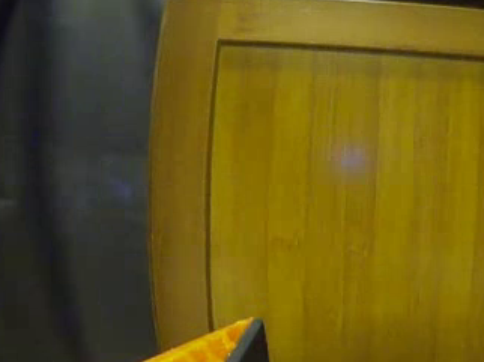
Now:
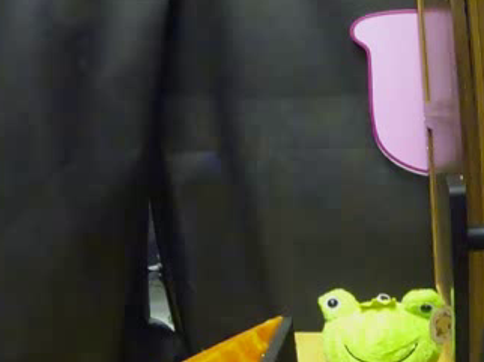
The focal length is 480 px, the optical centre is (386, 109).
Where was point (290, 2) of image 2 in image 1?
[126, 42]
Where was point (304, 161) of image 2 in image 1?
[112, 223]
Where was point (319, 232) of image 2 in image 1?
[124, 292]
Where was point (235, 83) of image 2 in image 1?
[53, 126]
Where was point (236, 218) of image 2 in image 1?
[40, 273]
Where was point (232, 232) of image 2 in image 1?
[33, 287]
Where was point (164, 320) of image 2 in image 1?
out of view
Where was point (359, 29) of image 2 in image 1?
hidden
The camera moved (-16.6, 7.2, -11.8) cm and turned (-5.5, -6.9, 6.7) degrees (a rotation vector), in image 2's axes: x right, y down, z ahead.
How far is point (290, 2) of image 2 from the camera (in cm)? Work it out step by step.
In image 1: (126, 42)
Lens distortion: too large to triangulate
Depth by eye ≈ 78.0 cm
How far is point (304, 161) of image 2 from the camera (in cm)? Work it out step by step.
In image 1: (112, 223)
Lens distortion: too large to triangulate
Depth by eye ≈ 78.3 cm
